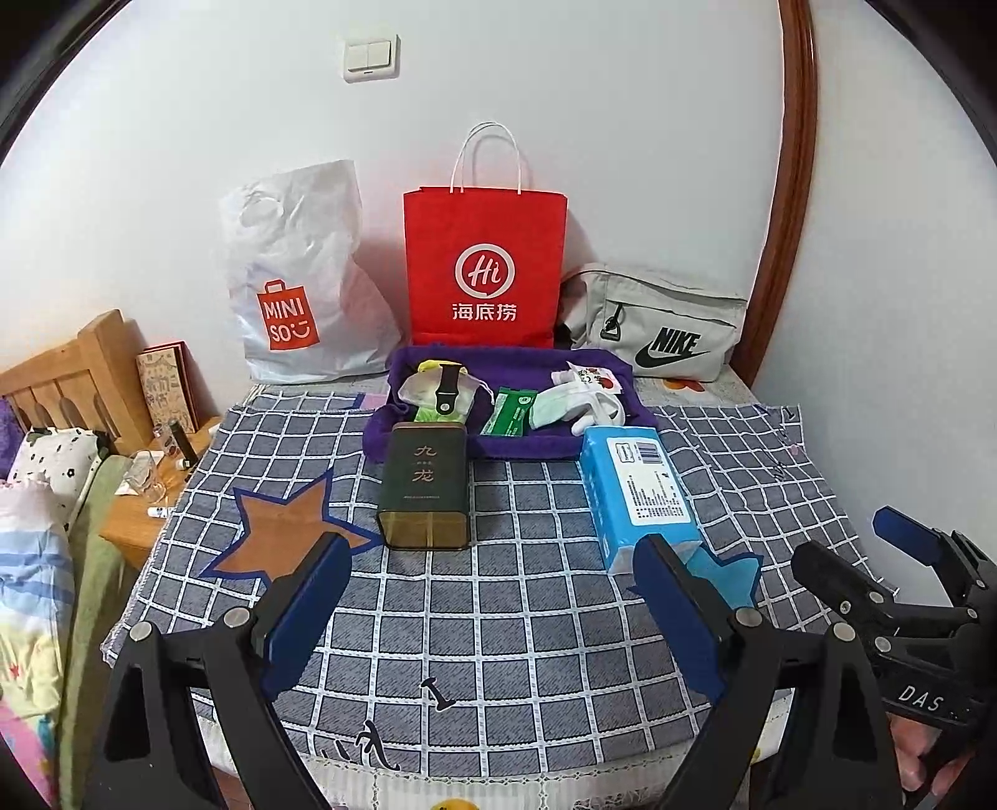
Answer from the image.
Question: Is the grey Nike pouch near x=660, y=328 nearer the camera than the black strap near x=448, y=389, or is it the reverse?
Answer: black strap

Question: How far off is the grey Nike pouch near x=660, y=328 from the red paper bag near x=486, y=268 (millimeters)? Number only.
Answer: 291

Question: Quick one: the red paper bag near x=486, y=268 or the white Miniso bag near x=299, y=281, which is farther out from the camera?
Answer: red paper bag

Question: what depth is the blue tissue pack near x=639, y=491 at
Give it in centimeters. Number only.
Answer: 34.4

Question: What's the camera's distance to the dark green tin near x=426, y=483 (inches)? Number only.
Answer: 13.1

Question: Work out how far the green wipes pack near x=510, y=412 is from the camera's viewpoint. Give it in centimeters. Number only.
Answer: 50.1

